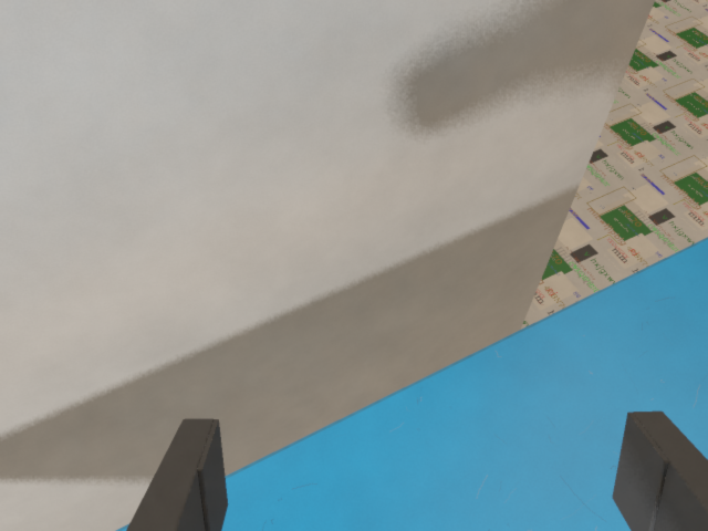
Depth to the point at <123, 29>, please. Along the camera's viewing axis, the point at <123, 29> is 21.4 cm out.
Camera-to-point at <7, 257> range? The point at <7, 257> lies at roughly 26.2 cm from the camera.
Under 30 cm from the camera, the point at <94, 103>? Answer yes or no. Yes
Compute the depth of the point at <270, 379> in camera coordinates. The point at <270, 379> lies at roughly 46.0 cm from the camera.
Checking: how far is the point at <561, 271> from my camera right now? The point at <561, 271> appears at a camera distance of 142.0 cm.
How far is the point at <495, 191> from me, looking through this camera? The distance from the camera to the point at <495, 191> comes out to 41.2 cm.
The point at <123, 29> and the point at <270, 379>: distance? The point at <270, 379> lies at a distance from the point at <123, 29> of about 30.1 cm.
